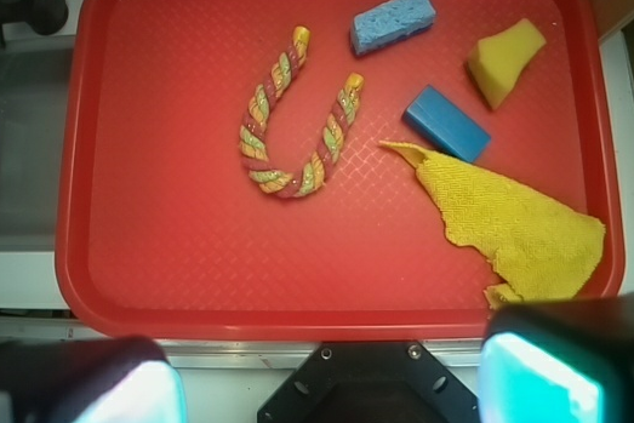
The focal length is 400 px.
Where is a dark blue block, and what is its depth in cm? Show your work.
Pixel: (447, 124)
Opposite edges: (414, 101), (480, 154)
Size in pixels = √((480 − 414)² + (154 − 101)²) = 85 px
Actual size ≈ 6.0 cm
Depth = focal length × actual size / size in pixels = 400 × 6.0 / 85 = 28.2 cm
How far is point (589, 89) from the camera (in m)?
0.285
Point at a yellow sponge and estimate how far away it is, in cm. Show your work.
Pixel: (504, 59)
Opposite edges: (478, 86), (531, 21)
Size in pixels = √((531 − 478)² + (86 − 21)²) = 84 px
Actual size ≈ 6.2 cm
Depth = focal length × actual size / size in pixels = 400 × 6.2 / 84 = 29.5 cm
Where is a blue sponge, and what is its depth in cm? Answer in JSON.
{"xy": [394, 19], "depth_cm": 29.0}
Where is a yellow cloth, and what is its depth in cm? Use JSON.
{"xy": [520, 226], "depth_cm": 27.3}
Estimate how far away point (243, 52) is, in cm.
29.7
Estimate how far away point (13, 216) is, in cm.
28.9
